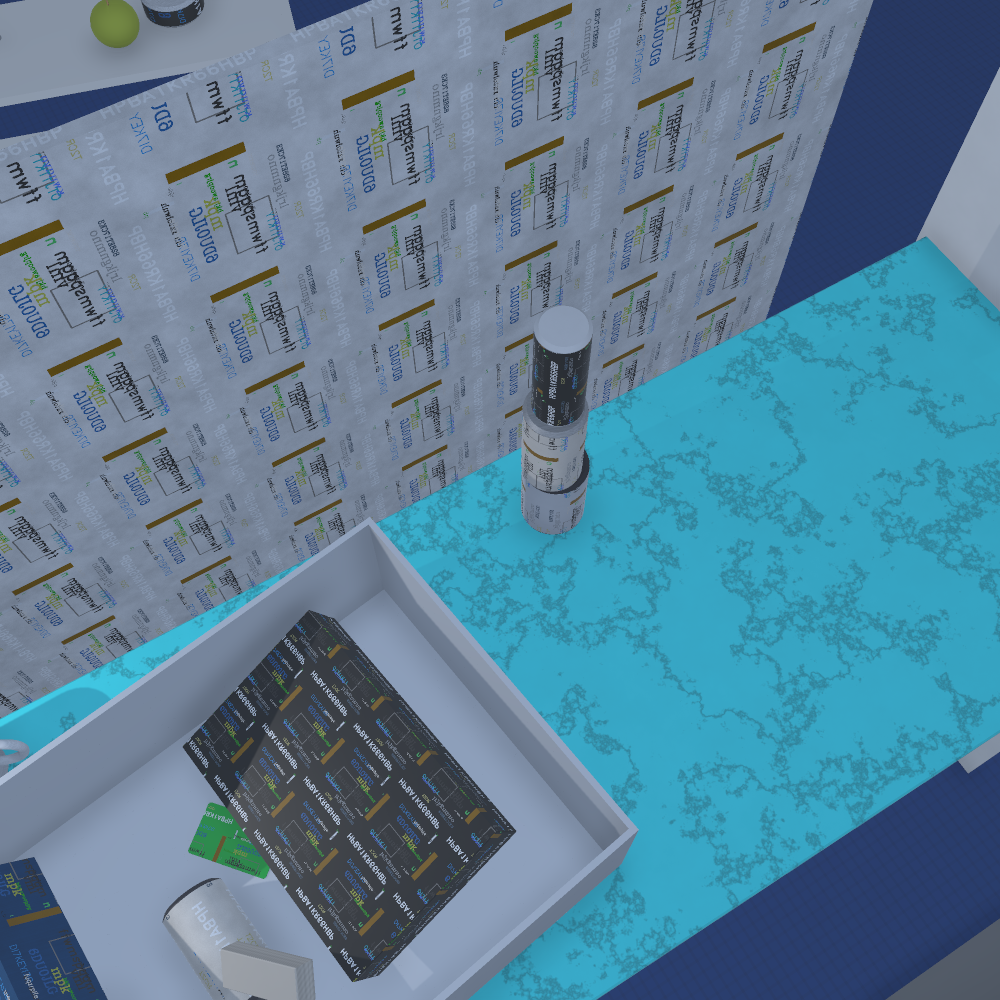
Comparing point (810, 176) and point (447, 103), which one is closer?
point (447, 103)

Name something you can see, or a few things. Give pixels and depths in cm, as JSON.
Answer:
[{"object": "can", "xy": [209, 932], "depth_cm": 107.9}, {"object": "card", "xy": [226, 843], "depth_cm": 118.0}]

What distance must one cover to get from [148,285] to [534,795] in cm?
65.6

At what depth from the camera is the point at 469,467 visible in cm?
189.2

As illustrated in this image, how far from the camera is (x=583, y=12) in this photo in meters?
1.196

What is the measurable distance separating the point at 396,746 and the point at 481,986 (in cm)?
24.8

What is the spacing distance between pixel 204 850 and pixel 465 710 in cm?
30.2

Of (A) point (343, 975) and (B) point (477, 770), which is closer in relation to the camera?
(A) point (343, 975)

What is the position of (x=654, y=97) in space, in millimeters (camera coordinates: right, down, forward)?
(183, -478, 1373)

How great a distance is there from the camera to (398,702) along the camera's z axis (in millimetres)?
1137

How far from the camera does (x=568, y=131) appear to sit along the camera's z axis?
1338 millimetres

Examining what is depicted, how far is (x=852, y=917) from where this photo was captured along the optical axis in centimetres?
202.0

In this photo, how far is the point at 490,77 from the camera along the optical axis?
1.199 meters

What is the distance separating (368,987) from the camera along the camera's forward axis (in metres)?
1.118

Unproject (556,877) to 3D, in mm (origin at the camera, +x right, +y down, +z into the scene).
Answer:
(57, 380, 1164)

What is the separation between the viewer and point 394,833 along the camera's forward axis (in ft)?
3.518

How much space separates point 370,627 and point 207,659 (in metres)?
0.208
